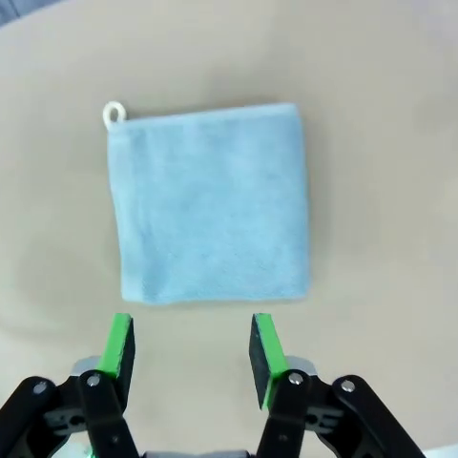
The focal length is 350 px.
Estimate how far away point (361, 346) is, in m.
0.316
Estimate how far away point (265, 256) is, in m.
0.312
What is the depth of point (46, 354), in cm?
42.2
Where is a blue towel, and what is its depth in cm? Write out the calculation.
Position in the image: (209, 185)
Endpoints: (115, 215), (307, 199)
Size in the image = sqrt((307 - 115)^2 + (215 - 199)^2) = 193 px
Real size ≈ 18.1 cm
Depth = focal length * real size / size in the image = 350 * 18.1 / 193 = 32.8 cm
